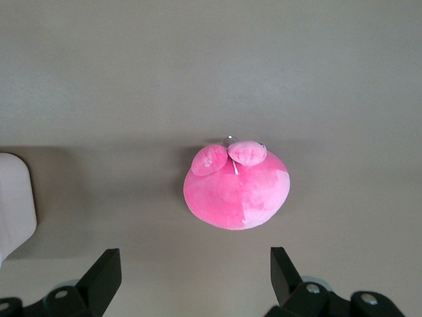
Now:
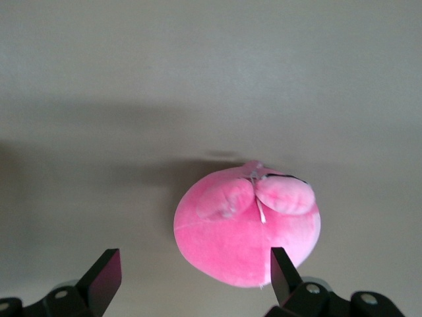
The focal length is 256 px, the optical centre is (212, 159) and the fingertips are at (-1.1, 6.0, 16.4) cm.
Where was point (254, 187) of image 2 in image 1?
[226, 150]
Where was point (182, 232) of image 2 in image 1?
[188, 192]
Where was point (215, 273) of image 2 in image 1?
[212, 217]
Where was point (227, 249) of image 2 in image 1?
[216, 196]
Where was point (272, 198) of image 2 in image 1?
[236, 154]
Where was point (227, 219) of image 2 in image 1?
[212, 174]
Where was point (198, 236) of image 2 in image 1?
[197, 190]
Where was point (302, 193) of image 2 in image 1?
[255, 148]
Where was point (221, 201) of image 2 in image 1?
[203, 157]
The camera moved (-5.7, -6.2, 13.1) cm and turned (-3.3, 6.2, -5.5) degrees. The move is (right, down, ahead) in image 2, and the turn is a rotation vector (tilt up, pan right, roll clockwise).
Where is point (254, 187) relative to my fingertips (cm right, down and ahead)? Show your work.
Match in image 1: (226, 150)
Lens distortion: small
With the camera's turn undone = (226, 150) rotated by (3.3, -6.2, 5.5) degrees = (200, 135)
Shift in x = 200 - 254 = -54 px
Pixels from centre = 200 - 212 = -12 px
Depth = (focal length · move right - pixels from centre · move ahead) / shift = (256 · (-5.7) - (-12) · 13.1) / (-54) = (-1459.2 - (-157.2)) / (-54) = -1302 / (-54) = 24.1 cm
Right of the camera = (x - centre x) · depth / focal length = (254 - 212) · 24.1 / 256 = 4.0 cm
Down from the camera = (y - centre y) · depth / focal length = (187 - 159) · 24.1 / 256 = 2.6 cm
From the fingertips = (right, down, depth) - fingertips = (4.0, 2.6, 24.1) - (-1.1, 6.0, 16.4) = (5.1, -3.4, 7.7) cm
Would closing now pinch that exact spot? no
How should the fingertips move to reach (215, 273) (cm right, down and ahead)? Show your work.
Match in image 1: (212, 217)
Lens distortion: small
With the camera's turn undone = (212, 217) rotated by (3.3, -6.2, 5.5) degrees = (180, 200)
Shift in y = 200 - 273 = -73 px
Pixels from centre = 200 - 159 = 41 px
Depth = (focal length · move down - pixels from centre · move ahead) / shift = (256 · (-6.2) - 41 · 13.1) / (-73) = (-1587.2 - 537.1) / (-73) = -2124.3 / (-73) = 29.1 cm
Right of the camera = (x - centre x) · depth / focal length = (215 - 212) · 29.1 / 256 = 0.3 cm
Down from the camera = (y - centre y) · depth / focal length = (273 - 159) · 29.1 / 256 = 13.0 cm
From the fingertips = (right, down, depth) - fingertips = (0.3, 13.0, 29.1) - (-1.1, 6.0, 16.4) = (1.4, 7.0, 12.7) cm
Would closing now pinch that exact spot? no
